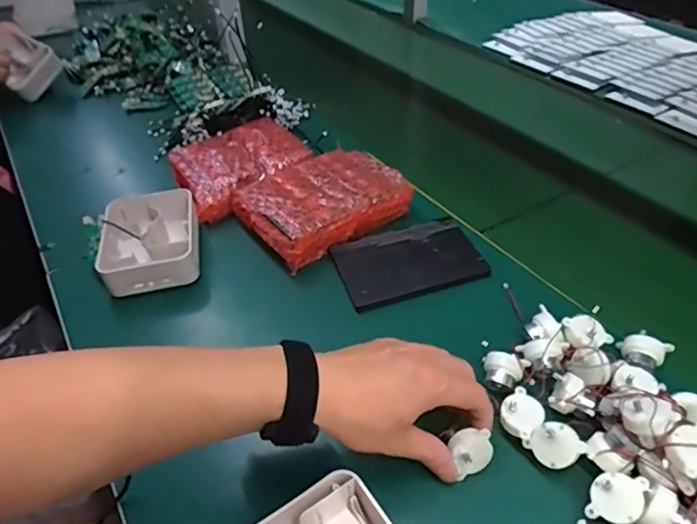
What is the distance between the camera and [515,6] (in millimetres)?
1078

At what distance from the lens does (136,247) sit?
62.4cm

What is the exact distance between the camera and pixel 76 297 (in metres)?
0.588

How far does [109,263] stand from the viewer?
564mm

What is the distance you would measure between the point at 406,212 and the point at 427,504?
33.5 centimetres

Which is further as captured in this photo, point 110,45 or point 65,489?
point 110,45

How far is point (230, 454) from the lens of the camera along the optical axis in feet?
1.433

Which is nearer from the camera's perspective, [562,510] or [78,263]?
[562,510]

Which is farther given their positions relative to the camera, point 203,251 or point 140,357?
point 203,251

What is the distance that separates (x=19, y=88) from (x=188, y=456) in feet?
2.492

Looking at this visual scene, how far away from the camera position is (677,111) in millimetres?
792

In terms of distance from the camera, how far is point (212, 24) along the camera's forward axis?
1074 mm

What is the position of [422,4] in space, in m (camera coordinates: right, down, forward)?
(0.158, -0.548, 1.125)

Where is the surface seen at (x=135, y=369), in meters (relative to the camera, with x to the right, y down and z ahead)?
(-0.124, 0.062, 0.306)

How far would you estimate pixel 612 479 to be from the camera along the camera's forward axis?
0.363 meters

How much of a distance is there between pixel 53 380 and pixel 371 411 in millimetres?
188

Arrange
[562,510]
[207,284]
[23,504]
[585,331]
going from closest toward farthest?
[23,504], [562,510], [585,331], [207,284]

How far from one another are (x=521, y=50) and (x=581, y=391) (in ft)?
2.544

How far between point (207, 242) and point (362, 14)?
85.0 cm

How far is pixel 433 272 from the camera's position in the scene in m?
0.552

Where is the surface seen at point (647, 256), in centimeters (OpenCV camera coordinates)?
(38.2, -0.7, 67.5)

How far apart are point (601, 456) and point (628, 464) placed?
0.020 m

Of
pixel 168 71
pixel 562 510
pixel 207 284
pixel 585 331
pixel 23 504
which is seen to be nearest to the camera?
pixel 23 504
